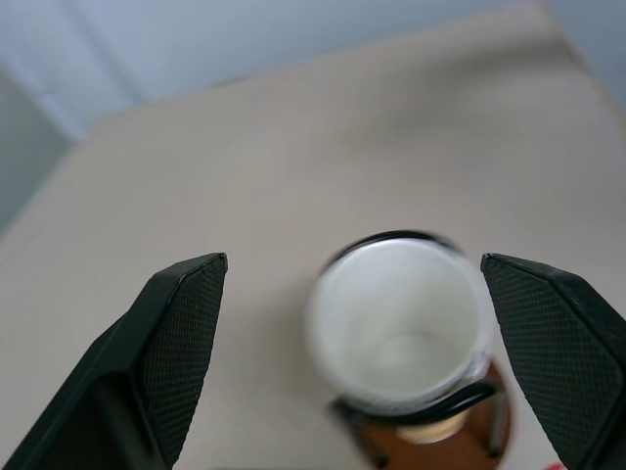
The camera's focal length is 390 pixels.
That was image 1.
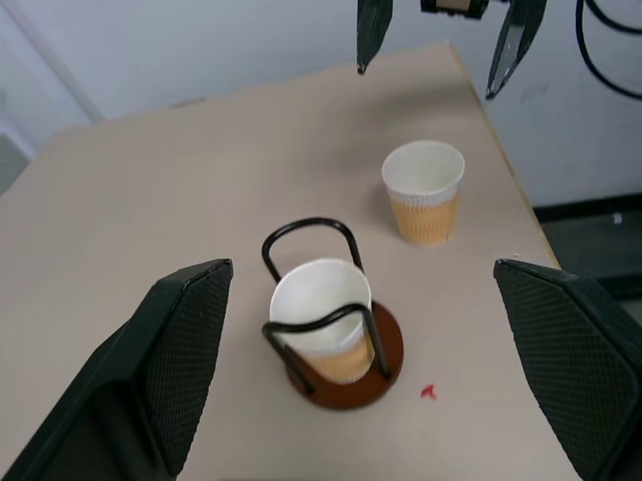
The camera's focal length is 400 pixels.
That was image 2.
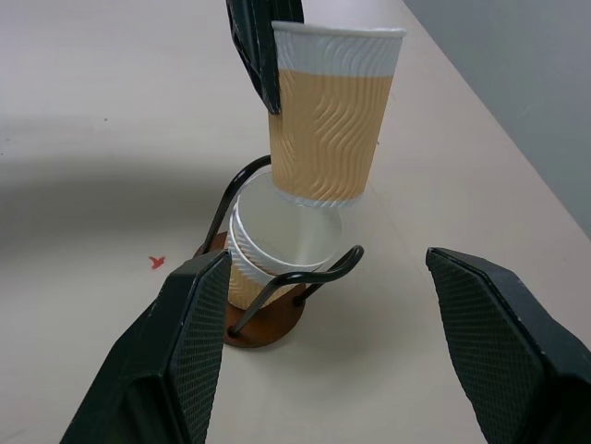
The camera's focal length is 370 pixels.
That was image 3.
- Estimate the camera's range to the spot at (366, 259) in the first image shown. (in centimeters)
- The distance from the camera to the spot at (366, 259) in the first image shown is 19.3cm.
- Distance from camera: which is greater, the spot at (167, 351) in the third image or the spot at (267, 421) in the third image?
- Between the spot at (167, 351) in the third image and the spot at (267, 421) in the third image, the object deeper in the scene is the spot at (267, 421) in the third image.
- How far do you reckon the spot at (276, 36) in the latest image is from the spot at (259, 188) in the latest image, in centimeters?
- A string stretched from the spot at (276, 36) in the latest image to the spot at (259, 188) in the latest image would measure 9.1cm.
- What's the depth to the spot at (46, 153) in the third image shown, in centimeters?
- In camera coordinates, the spot at (46, 153) in the third image shown has a depth of 31.4cm.
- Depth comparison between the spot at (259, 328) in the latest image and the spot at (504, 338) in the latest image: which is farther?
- Between the spot at (259, 328) in the latest image and the spot at (504, 338) in the latest image, the object deeper in the scene is the spot at (259, 328) in the latest image.
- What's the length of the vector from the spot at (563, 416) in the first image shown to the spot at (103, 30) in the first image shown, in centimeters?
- Measured in 3D, the distance from the spot at (563, 416) in the first image shown to the spot at (103, 30) in the first image shown is 98.6cm.
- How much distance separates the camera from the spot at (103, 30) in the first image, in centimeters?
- The range from the camera to the spot at (103, 30) in the first image is 79.3cm.
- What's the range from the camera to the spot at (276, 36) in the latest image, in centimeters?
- From where the picture was taken, the spot at (276, 36) in the latest image is about 15.9cm away.
